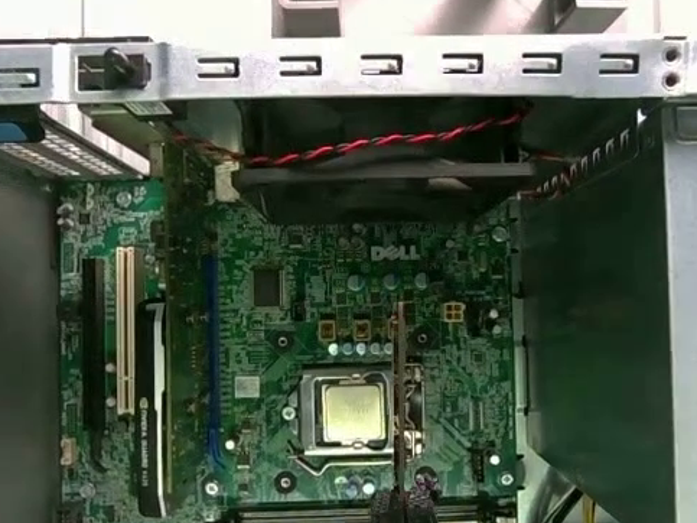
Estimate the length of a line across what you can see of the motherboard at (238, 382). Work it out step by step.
True span ~ 24.3 cm
Opposite edges: (61, 388), (512, 373)
Span in pixels = sqrt((512 - 61)**2 + (388 - 373)**2) = 451 px
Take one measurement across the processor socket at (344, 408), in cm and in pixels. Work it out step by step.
True span ~ 4.7 cm
Opposite edges: (344, 367), (344, 455)
Span in pixels = 455 - 367 = 88 px
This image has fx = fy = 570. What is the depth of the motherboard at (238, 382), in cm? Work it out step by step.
Distance from the camera = focal length * true span / span in pixels = 570 * 24.3 / 451 = 30.7 cm
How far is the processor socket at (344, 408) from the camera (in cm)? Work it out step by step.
Distance from the camera = focal length * true span / span in pixels = 570 * 4.7 / 88 = 30.4 cm
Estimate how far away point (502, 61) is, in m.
0.155
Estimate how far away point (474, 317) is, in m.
0.311
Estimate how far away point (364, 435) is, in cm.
30.2
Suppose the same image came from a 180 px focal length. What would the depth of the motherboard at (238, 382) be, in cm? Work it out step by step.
Distance from the camera = focal length * true span / span in pixels = 180 * 24.3 / 451 = 9.7 cm
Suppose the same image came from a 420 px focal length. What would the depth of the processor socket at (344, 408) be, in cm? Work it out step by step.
Distance from the camera = focal length * true span / span in pixels = 420 * 4.7 / 88 = 22.4 cm
